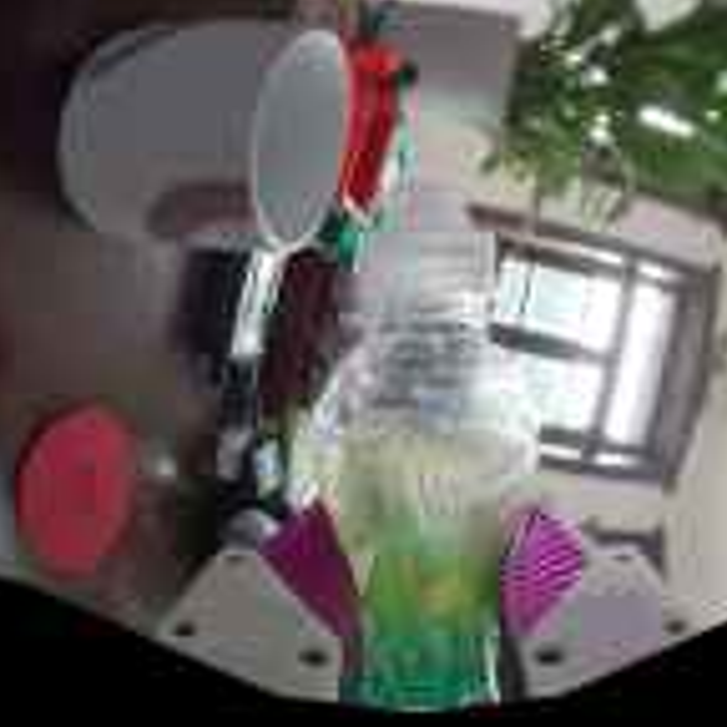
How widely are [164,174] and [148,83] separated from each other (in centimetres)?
3.1

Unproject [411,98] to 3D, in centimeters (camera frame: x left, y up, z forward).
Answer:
(-4.6, 29.0, 42.2)

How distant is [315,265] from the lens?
0.398 meters

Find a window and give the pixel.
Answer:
[588, 330]

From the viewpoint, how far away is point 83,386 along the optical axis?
166mm

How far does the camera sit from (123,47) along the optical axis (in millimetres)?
104

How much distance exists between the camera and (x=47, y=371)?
0.142 metres

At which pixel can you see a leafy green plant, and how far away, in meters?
(638, 93), 0.317 meters

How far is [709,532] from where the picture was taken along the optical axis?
7.797ft

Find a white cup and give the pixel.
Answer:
(219, 118)

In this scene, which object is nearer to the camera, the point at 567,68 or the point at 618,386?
the point at 567,68

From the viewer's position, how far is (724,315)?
8.423ft

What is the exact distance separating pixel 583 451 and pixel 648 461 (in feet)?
1.912

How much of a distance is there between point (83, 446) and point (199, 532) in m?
0.167

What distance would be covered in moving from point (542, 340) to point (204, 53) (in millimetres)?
3436

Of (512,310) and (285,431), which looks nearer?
(285,431)

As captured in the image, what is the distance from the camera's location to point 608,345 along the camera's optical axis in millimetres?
3086

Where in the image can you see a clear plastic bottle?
[426, 431]

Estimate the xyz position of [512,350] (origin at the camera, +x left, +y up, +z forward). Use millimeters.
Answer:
(-1153, 85, 3306)

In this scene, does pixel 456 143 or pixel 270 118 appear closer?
pixel 270 118

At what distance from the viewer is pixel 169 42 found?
103 mm
